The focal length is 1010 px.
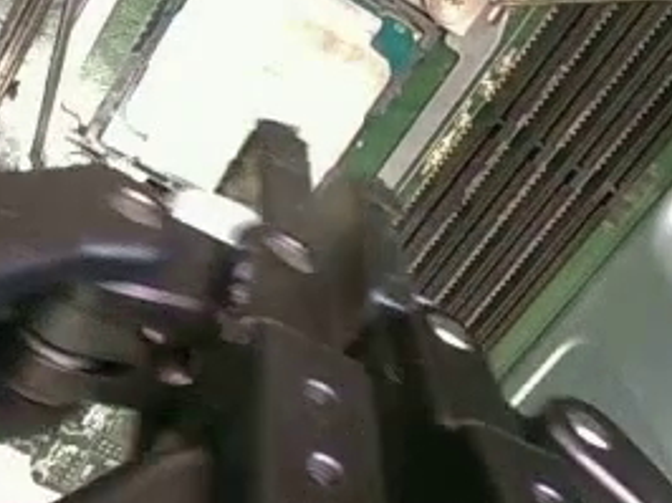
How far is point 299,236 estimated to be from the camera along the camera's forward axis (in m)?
0.131

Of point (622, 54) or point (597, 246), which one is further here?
point (597, 246)

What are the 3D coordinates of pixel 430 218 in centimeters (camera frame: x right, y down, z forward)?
(2.0, -0.7, 22.4)

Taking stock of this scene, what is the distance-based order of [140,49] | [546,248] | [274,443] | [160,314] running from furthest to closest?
[546,248], [140,49], [160,314], [274,443]

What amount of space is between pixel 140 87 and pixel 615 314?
0.114 metres

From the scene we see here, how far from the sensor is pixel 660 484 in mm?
119

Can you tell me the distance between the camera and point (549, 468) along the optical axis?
0.342 feet

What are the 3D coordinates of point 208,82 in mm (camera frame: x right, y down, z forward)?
(-26, -34, 199)

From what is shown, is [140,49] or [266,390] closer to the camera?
[266,390]

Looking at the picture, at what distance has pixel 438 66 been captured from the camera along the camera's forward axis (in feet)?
0.686

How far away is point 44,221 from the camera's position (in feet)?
0.327

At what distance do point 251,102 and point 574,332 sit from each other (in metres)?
0.093

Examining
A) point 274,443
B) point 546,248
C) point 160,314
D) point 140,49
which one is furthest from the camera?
point 546,248

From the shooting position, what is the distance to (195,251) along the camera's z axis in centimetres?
11.2

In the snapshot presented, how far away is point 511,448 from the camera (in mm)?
104

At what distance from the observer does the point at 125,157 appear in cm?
20.8

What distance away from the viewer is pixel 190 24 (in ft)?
0.632

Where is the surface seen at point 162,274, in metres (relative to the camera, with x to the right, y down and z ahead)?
(-0.019, 0.002, 0.106)

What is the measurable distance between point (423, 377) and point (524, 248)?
0.392ft

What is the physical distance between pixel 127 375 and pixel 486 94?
128 millimetres

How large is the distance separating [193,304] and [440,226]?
5.01 inches
